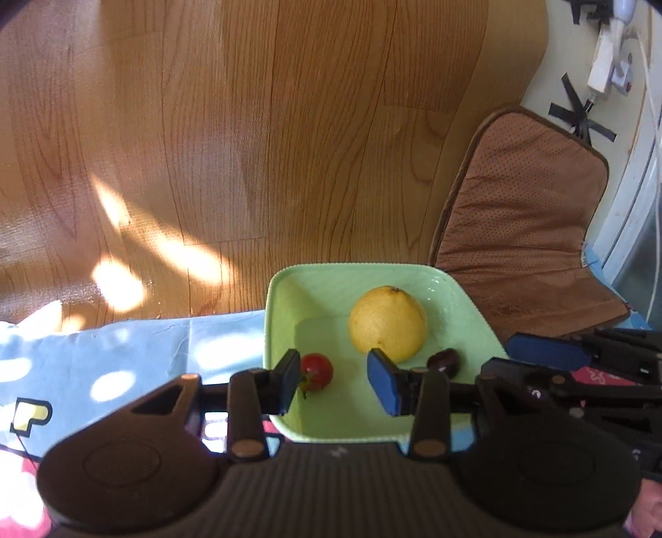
[request] At which pixel can you see the blue cloth, and how far away, in m?
[reply] column 124, row 352, 0.222 m
[request] Let me know whether the cherry tomato @ column 317, row 371 is farther from the camera than 0.52 m.
[reply] No
[request] Give the pixel coordinates of a green dish.
[reply] column 286, row 290
[request] I need to know: is the point at column 375, row 58 nearer the camera than the point at column 292, row 332 is?
[reply] Yes
[request] closer one? the yellow citrus @ column 388, row 323 / the point at column 166, row 286
Reply in plain English.
[reply] It's the yellow citrus @ column 388, row 323.
